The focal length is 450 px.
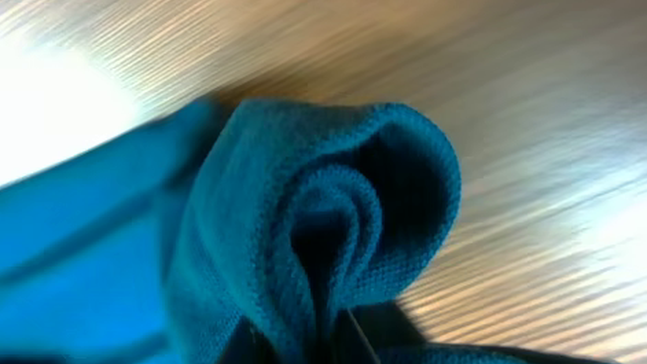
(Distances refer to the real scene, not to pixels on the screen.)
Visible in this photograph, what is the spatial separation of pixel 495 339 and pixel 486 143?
0.452ft

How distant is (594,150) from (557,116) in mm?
30

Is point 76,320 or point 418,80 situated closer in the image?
point 418,80

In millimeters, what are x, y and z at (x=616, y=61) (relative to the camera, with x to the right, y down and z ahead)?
(154, -64, 237)

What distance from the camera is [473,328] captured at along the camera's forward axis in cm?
30.5

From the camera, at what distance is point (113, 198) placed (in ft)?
0.906

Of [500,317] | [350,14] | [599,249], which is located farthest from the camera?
[500,317]

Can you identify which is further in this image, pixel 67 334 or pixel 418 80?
pixel 67 334

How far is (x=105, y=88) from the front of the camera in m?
0.261

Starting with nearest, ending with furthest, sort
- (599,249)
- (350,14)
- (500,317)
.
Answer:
(350,14) → (599,249) → (500,317)

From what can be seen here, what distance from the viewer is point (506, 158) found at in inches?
10.25

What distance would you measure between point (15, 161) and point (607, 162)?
1.195 ft

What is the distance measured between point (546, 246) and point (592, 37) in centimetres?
12.3

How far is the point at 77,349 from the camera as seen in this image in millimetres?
317

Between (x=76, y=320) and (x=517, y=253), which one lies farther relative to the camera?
(x=76, y=320)

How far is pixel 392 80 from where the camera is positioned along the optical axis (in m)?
0.248

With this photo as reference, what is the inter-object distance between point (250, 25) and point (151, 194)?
0.119m

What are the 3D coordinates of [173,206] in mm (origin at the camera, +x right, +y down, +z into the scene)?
(-92, 15, 270)

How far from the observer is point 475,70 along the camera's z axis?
0.799 feet

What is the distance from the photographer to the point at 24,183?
11.25 inches

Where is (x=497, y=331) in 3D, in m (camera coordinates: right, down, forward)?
(0.115, 0.099, 0.304)

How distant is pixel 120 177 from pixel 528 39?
9.79 inches

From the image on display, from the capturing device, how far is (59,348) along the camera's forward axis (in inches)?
12.51
